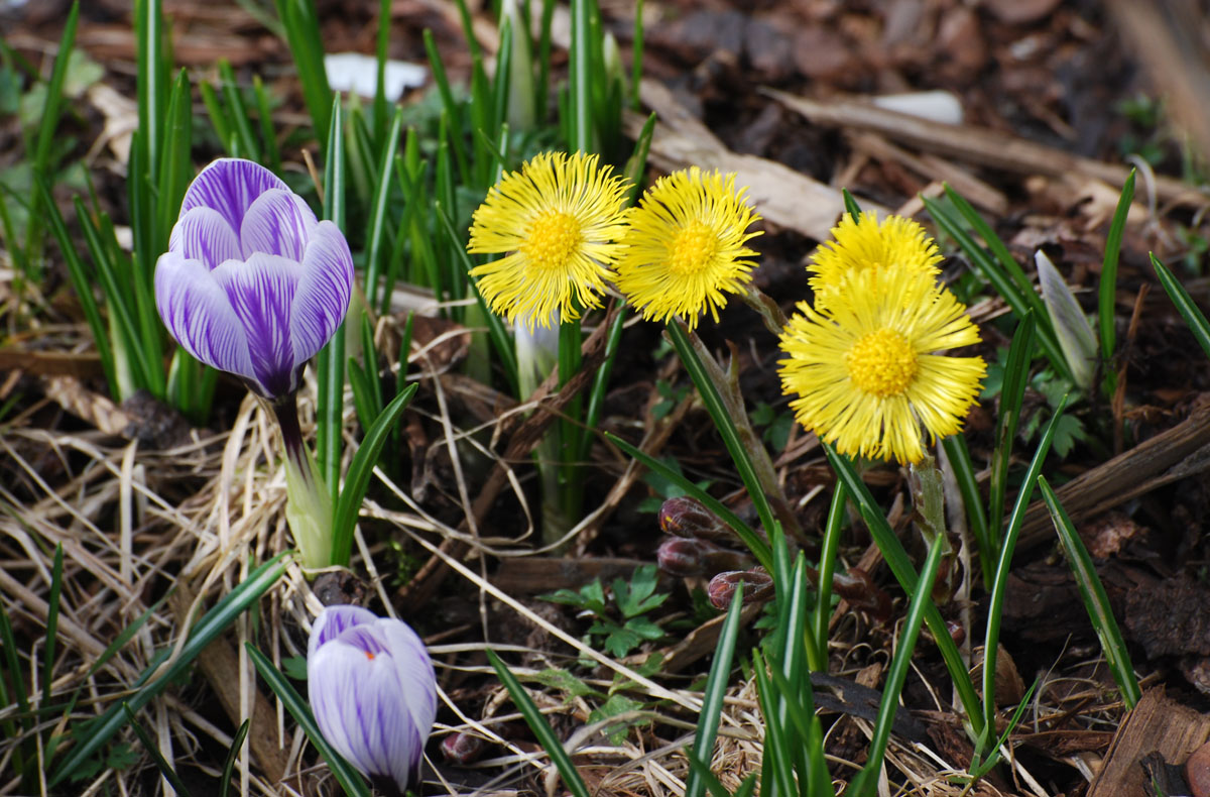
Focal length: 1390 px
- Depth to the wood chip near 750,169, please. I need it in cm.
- 27.1 cm
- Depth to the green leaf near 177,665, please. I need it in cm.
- 19.9 cm
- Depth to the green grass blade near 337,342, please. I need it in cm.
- 21.4 cm
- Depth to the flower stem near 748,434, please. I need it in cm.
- 19.3 cm
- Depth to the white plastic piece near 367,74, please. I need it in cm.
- 32.2 cm
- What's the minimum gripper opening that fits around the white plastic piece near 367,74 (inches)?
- 0.4 in
